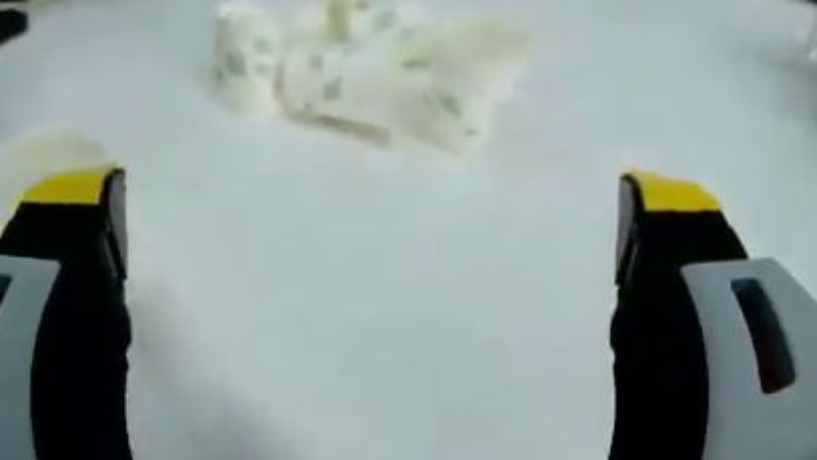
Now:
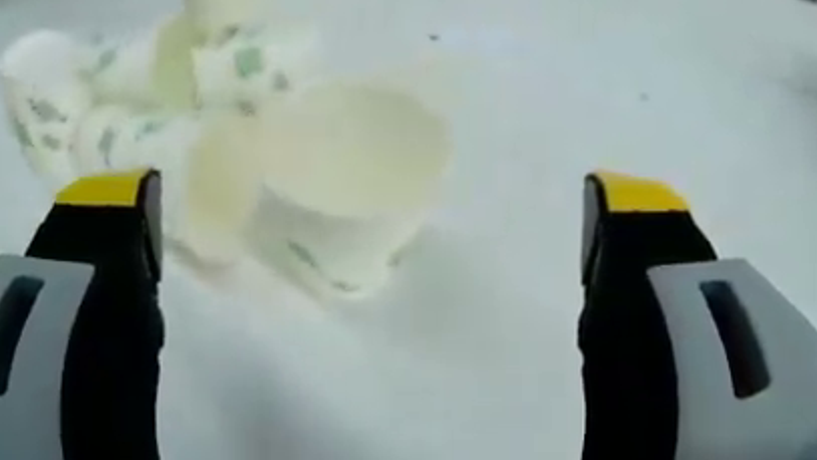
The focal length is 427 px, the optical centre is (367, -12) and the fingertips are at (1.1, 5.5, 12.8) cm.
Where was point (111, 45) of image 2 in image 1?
[284, 11]
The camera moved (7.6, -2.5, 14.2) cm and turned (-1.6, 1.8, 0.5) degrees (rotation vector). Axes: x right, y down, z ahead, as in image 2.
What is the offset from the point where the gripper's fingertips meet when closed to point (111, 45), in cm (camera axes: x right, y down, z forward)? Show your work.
Same point in image 1: (284, 11)
Lens distortion: too large to triangulate
Depth by eye ≈ 23.4 cm
Right of the camera ≈ -16.3 cm
Down from the camera ≈ 3.6 cm
From the fingertips = (right, down, depth) - fingertips = (-16.3, 3.6, 23.4) - (1.1, 5.5, 12.8) = (-17.4, -1.9, 10.6) cm
Between the fingers? no
